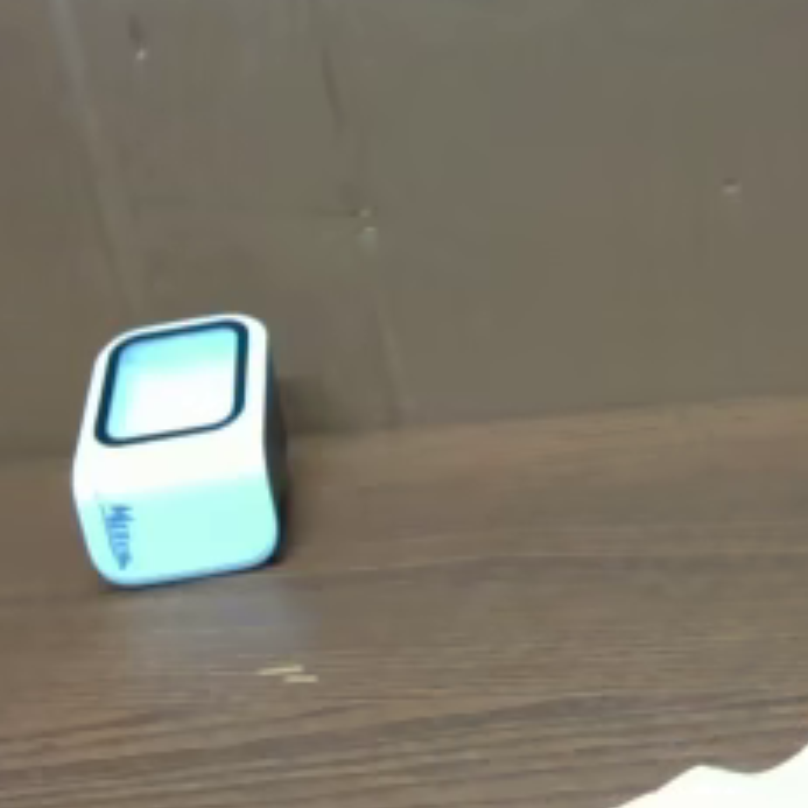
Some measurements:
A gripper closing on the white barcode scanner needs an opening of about 9.7 centimetres.
